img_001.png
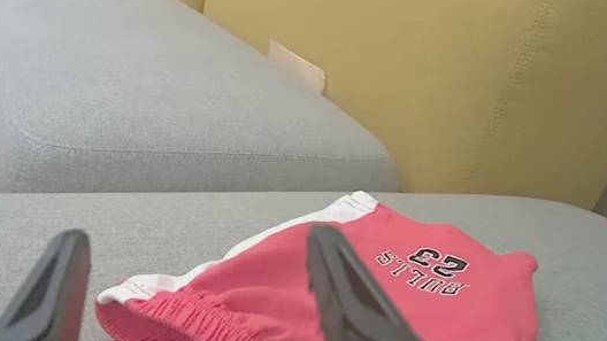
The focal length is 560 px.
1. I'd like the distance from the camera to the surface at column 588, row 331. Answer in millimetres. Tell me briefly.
Somewhere near 421 millimeters.
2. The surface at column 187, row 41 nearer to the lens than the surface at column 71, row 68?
no
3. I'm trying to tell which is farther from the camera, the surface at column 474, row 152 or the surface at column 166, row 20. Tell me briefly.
Probably the surface at column 166, row 20.
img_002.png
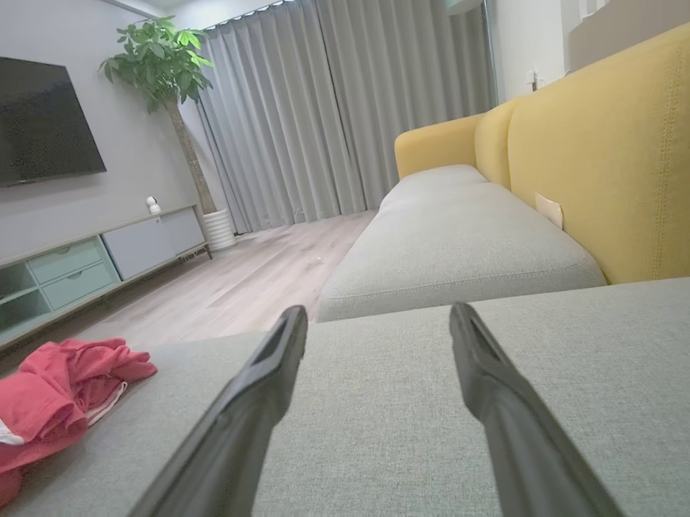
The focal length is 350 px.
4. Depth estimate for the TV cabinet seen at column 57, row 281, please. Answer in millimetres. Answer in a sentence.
The camera is 1994 millimeters from the TV cabinet seen at column 57, row 281.
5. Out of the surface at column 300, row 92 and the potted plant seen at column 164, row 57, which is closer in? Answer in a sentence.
The potted plant seen at column 164, row 57 is in front.
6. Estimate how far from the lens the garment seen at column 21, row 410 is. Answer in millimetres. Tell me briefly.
Somewhere near 327 millimeters.
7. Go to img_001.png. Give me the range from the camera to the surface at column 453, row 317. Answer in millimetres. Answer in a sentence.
The depth is 347 millimeters.
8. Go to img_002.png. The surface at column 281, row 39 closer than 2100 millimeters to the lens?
no
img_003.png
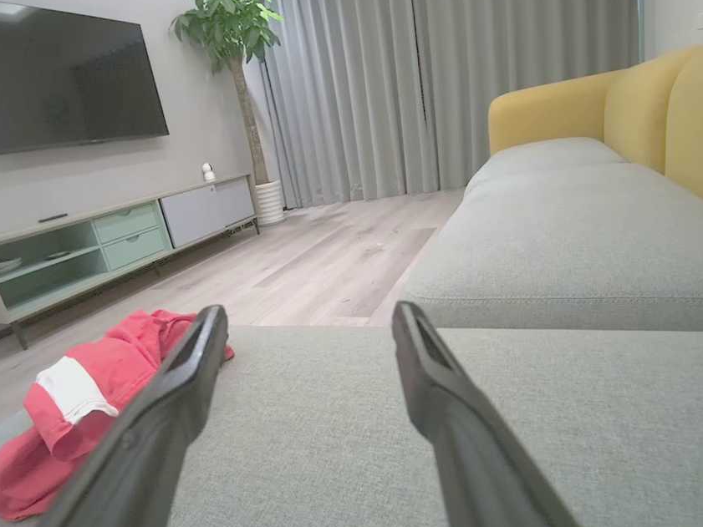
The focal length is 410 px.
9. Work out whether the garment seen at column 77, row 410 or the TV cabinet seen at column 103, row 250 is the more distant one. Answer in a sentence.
The TV cabinet is further away.
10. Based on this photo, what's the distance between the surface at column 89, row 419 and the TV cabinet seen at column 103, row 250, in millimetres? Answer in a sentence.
I'd say 2072 millimeters.
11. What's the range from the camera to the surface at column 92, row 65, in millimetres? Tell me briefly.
Maybe 2301 millimeters.
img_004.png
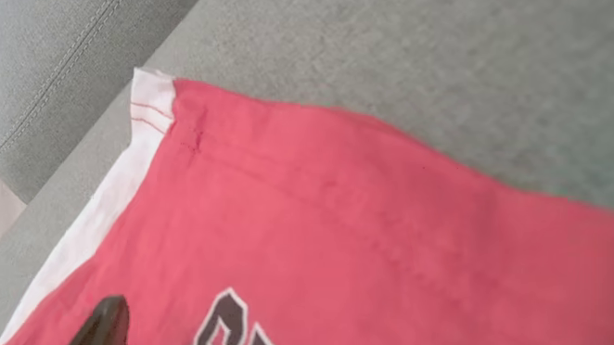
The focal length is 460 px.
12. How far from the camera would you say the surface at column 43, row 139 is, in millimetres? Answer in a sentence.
I'd estimate 381 millimeters.
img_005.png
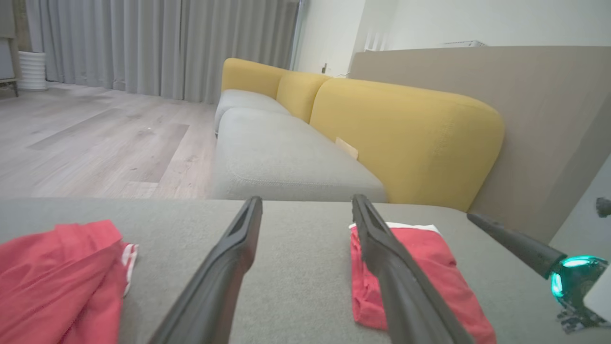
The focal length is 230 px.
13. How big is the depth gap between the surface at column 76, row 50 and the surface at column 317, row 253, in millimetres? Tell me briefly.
2324 millimeters, approximately.
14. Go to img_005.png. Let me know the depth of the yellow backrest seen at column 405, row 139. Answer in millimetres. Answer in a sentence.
The camera is 810 millimeters from the yellow backrest seen at column 405, row 139.
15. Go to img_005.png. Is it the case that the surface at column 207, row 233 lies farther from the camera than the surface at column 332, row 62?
no
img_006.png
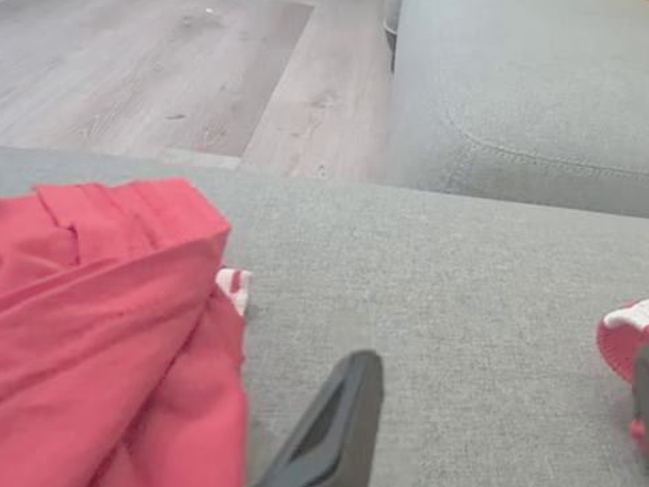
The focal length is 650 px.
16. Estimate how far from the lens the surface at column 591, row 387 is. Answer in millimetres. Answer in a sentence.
The surface at column 591, row 387 sits about 243 millimeters away.
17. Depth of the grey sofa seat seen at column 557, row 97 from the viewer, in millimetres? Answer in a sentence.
It's about 650 millimeters away.
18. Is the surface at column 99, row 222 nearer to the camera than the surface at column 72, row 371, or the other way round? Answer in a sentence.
The surface at column 72, row 371 sits closer.
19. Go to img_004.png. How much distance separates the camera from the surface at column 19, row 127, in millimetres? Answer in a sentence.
I'd estimate 377 millimeters.
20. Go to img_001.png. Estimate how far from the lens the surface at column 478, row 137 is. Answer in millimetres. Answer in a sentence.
It's 812 millimeters away.
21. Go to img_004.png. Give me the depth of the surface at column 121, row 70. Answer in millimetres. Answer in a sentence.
The depth is 367 millimeters.
